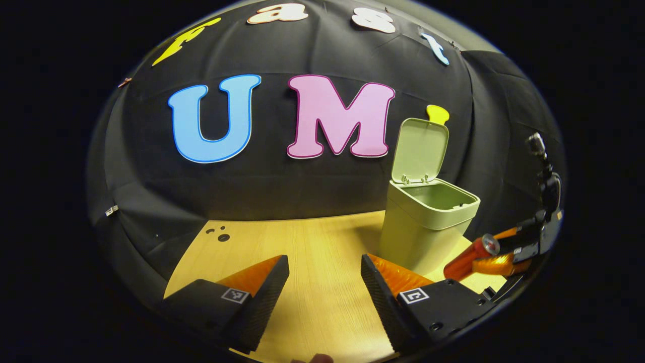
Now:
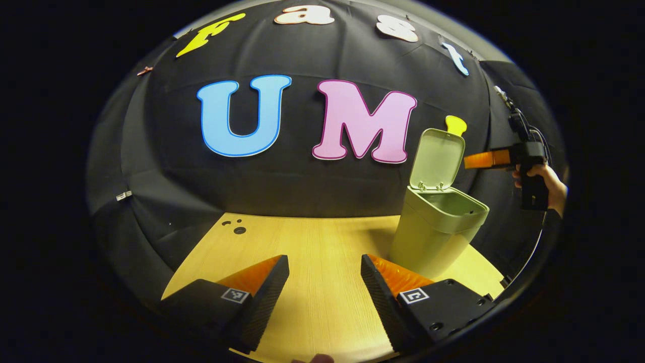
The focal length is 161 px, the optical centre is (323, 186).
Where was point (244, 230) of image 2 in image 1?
[228, 237]
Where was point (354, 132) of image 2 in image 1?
[330, 128]
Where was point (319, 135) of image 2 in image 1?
[293, 134]
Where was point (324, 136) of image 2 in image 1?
[299, 134]
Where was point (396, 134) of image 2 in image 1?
[374, 127]
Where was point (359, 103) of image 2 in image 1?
[333, 97]
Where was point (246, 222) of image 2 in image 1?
[229, 229]
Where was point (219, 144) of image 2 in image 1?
[192, 151]
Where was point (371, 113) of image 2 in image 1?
[346, 106]
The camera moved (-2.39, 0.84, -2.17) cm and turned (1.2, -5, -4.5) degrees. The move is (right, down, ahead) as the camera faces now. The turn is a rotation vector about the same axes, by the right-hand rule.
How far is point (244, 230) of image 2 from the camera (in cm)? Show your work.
In image 1: (228, 237)
Lens distortion: too large to triangulate
Depth ≈ 59.0 cm
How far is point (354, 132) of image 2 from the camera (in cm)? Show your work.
In image 1: (330, 128)
Lens distortion: too large to triangulate
Depth ≈ 49.8 cm
